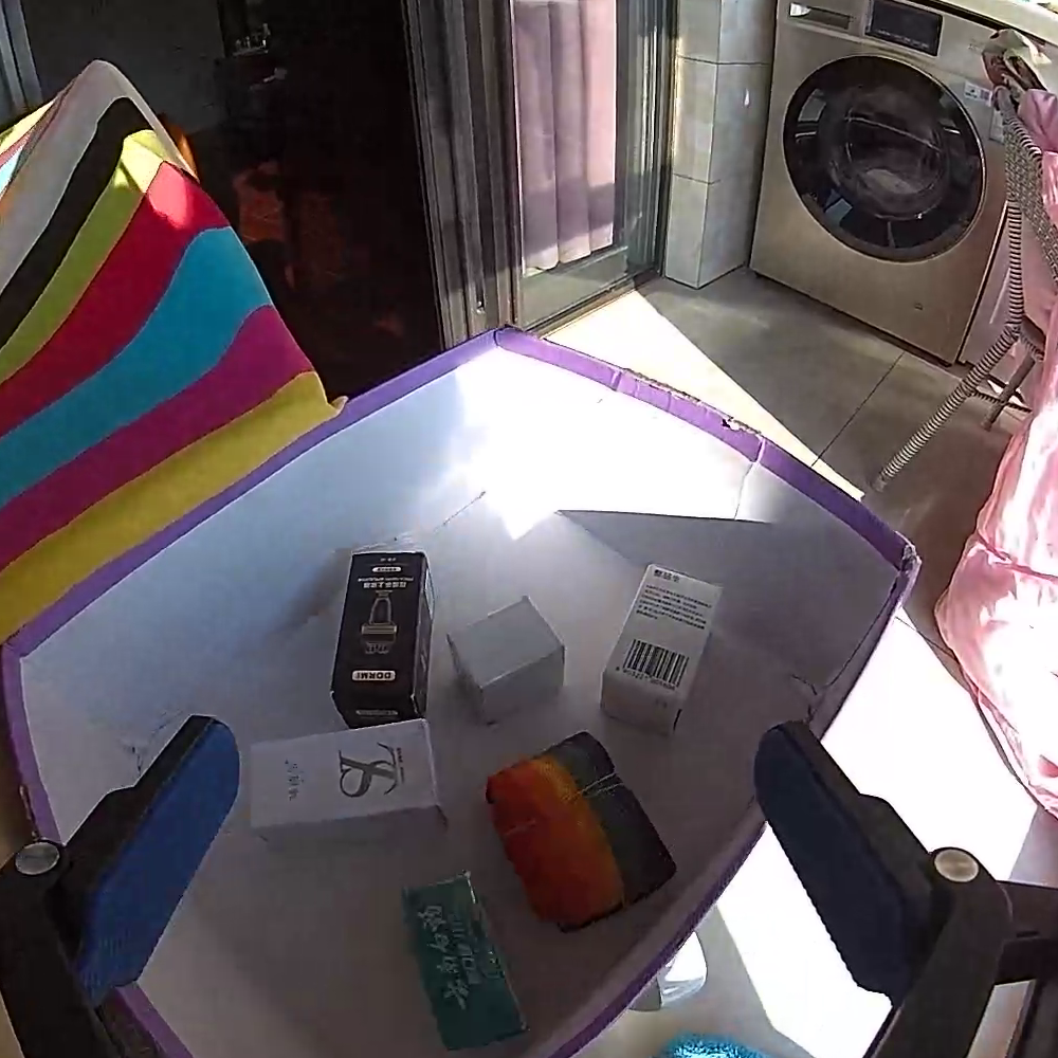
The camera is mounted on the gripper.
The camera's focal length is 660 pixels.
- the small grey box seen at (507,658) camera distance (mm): 291
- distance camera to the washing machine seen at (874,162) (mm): 1075
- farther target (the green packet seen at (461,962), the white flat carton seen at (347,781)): white flat carton
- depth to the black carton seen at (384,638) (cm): 30
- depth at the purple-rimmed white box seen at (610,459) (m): 0.34
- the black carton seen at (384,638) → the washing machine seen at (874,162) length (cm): 146
